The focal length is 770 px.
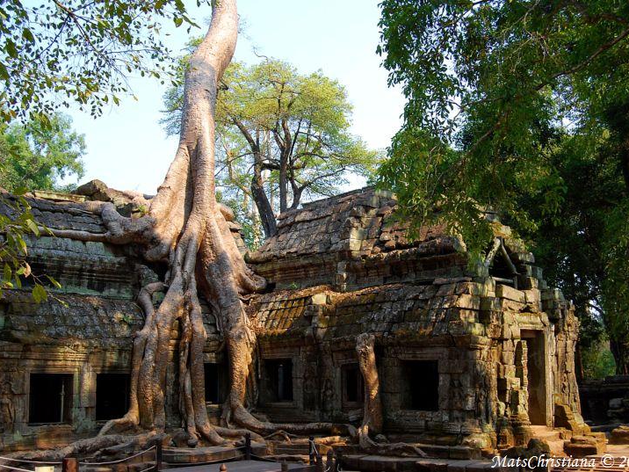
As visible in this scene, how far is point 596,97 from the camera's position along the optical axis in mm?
12244

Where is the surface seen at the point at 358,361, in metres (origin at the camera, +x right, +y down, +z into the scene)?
(0.71, 2.01, 12.42)

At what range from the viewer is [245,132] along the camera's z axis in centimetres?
2729

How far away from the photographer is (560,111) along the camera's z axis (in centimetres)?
2120

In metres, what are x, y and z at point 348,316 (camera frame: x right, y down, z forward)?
(0.58, 1.39, 13.28)

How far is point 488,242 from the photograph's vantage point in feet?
37.7

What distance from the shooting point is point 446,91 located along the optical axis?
10.9 metres

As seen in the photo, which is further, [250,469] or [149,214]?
[149,214]

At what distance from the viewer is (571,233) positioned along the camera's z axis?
20.2m

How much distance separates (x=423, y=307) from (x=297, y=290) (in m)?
3.36

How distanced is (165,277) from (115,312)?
53.1 inches

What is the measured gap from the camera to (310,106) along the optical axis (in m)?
26.7

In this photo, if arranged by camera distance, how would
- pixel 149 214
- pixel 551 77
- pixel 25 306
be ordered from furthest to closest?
pixel 149 214 → pixel 25 306 → pixel 551 77

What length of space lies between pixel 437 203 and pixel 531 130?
6389 millimetres

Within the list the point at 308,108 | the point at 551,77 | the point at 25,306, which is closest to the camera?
the point at 551,77

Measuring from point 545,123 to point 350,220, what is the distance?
8707 millimetres

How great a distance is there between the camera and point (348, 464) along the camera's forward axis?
1140cm

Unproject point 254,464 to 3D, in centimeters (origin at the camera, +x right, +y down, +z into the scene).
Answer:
(-88, 336, 1138)

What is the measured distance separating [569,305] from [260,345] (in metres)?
5.81

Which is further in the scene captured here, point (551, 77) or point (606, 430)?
point (606, 430)

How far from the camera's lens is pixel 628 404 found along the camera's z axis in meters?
18.4

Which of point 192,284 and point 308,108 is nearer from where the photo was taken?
point 192,284

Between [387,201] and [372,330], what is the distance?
3644 mm
